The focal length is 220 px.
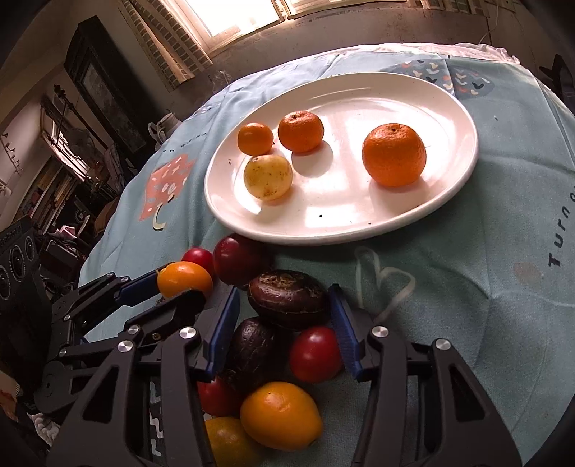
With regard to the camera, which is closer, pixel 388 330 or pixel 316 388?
pixel 388 330

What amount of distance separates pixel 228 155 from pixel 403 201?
18.8cm

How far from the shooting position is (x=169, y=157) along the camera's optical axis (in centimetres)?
37.7

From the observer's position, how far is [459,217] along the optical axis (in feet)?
0.35

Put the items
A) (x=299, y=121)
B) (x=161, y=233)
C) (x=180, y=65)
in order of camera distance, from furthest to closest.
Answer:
(x=180, y=65), (x=161, y=233), (x=299, y=121)

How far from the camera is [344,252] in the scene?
0.14 metres

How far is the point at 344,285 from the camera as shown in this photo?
4.89 inches

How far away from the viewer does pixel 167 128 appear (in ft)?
2.82

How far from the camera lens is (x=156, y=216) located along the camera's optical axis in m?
0.27

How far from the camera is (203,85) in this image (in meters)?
1.04

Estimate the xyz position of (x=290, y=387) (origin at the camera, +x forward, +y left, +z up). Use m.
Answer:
(0.087, -0.003, -0.074)

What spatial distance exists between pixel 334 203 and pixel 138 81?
1752 millimetres

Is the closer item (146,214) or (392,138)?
(392,138)

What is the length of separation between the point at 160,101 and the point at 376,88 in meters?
1.61

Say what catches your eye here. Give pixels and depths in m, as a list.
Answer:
- dark brown-purple fruit (287, 298): 0.105 m
- orange-yellow fruit (185, 278): 0.131 m
- white oval plate (323, 237): 0.108 m
- dark red plum (237, 259): 0.134 m

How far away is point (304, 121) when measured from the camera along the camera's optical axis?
0.18 meters

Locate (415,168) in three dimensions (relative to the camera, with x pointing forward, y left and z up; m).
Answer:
(0.117, -0.083, 0.042)

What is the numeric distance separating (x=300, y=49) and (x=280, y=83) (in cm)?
66.1
